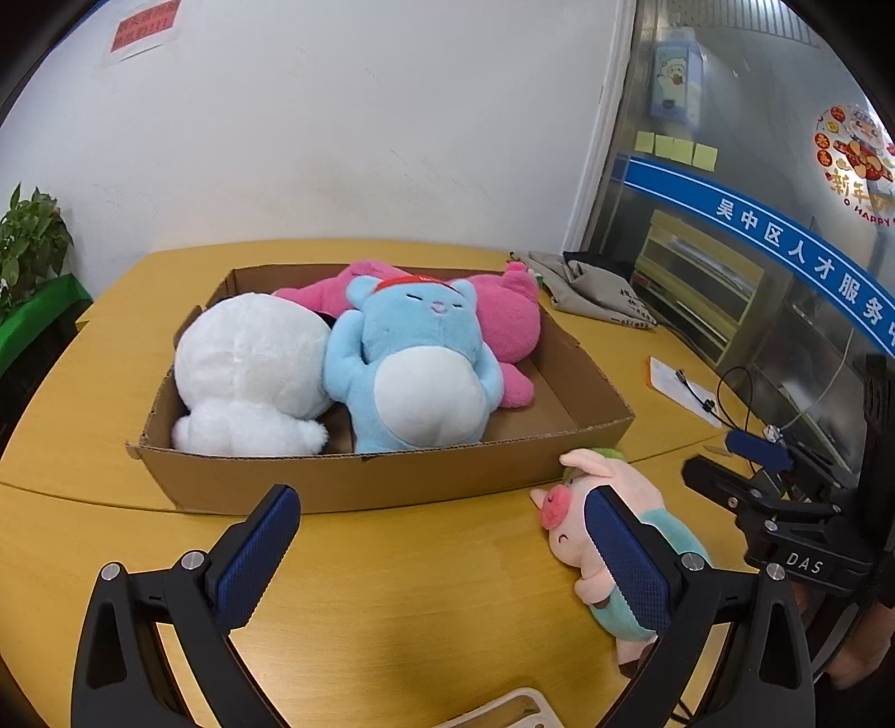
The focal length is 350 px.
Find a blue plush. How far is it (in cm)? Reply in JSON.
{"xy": [411, 367], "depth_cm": 30.3}
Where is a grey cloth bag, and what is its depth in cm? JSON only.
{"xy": [582, 289], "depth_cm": 74.8}
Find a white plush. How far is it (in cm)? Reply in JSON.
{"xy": [250, 360], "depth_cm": 25.9}
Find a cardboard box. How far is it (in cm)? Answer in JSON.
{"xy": [576, 410], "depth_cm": 43.4}
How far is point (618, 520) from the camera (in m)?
0.089
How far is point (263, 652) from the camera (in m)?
0.179
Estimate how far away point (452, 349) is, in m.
0.320
